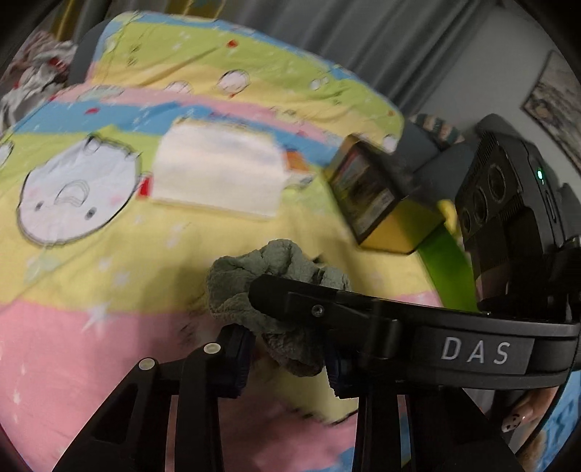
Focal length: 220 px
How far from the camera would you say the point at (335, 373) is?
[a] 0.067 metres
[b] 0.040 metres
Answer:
a
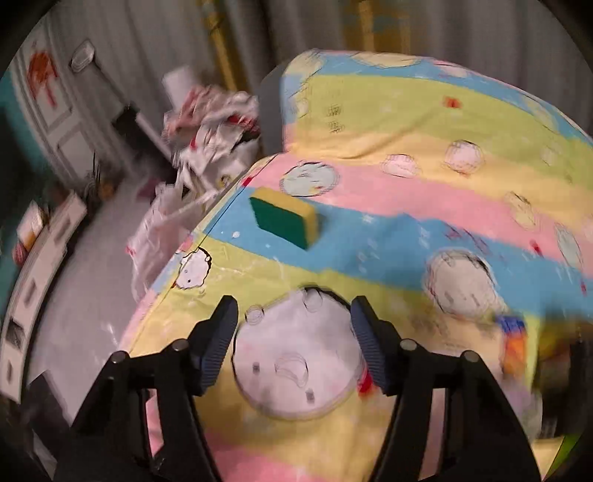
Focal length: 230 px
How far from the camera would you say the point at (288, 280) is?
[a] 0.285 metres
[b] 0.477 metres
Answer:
a
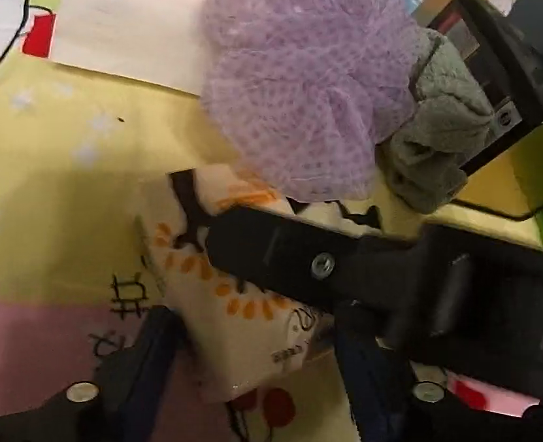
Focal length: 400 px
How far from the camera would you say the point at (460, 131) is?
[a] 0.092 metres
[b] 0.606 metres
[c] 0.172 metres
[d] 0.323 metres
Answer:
c
